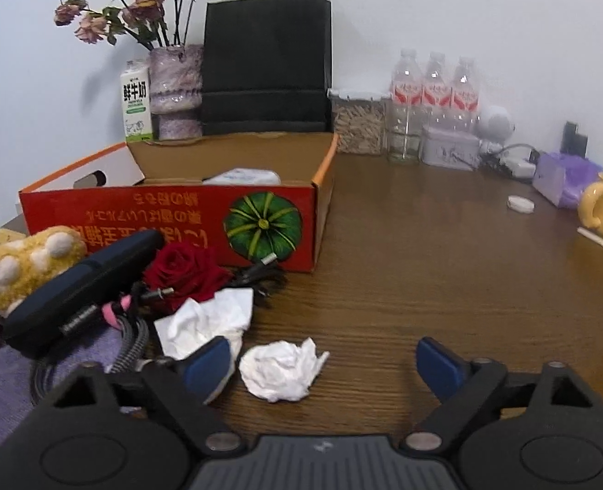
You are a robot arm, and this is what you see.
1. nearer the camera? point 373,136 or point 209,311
Point 209,311
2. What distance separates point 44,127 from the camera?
About 86.0 cm
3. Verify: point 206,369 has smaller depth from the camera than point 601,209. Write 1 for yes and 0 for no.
1
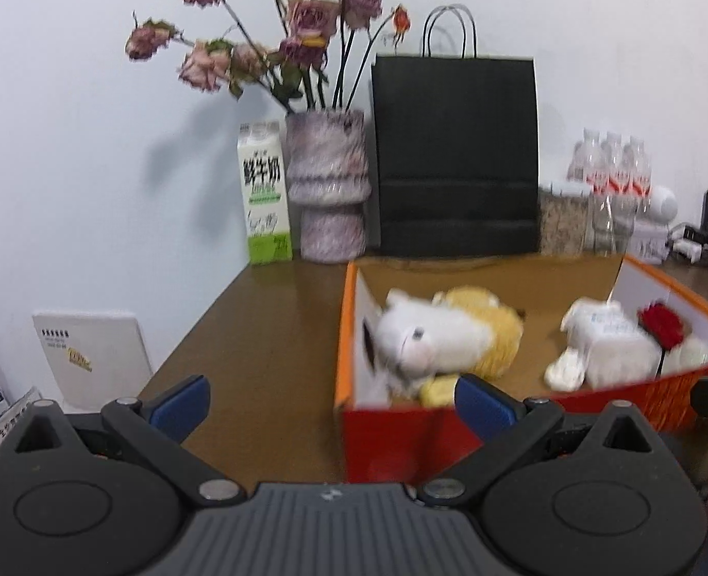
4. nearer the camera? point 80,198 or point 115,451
Point 115,451
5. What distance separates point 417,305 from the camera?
About 29.1 cm
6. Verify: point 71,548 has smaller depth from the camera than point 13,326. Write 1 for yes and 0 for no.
1
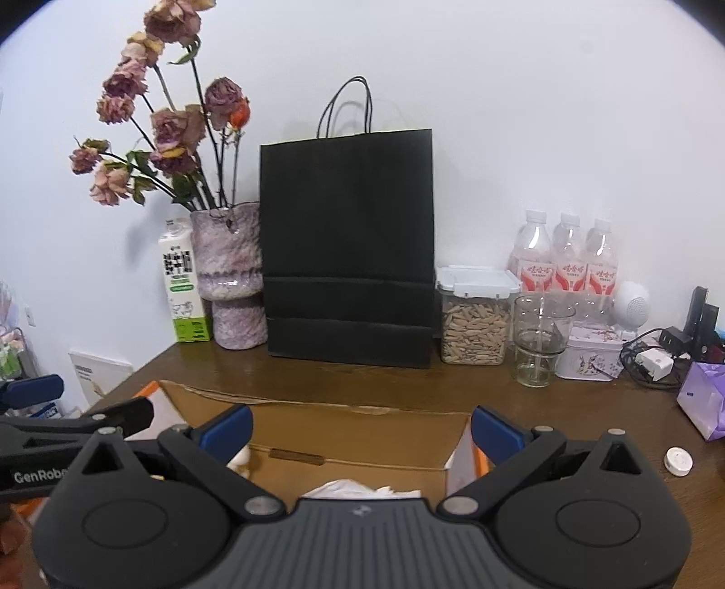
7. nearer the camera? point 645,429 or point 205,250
Point 645,429
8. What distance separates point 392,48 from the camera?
About 41.1 cm
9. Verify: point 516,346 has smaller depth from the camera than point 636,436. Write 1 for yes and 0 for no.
0
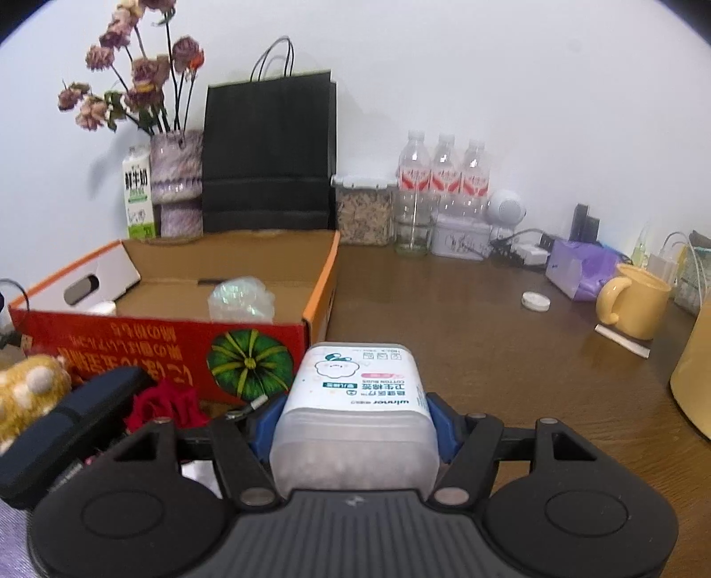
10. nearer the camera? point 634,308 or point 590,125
Point 634,308
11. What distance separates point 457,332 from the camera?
About 33.0 cm
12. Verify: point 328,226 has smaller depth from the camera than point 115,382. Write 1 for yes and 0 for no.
0
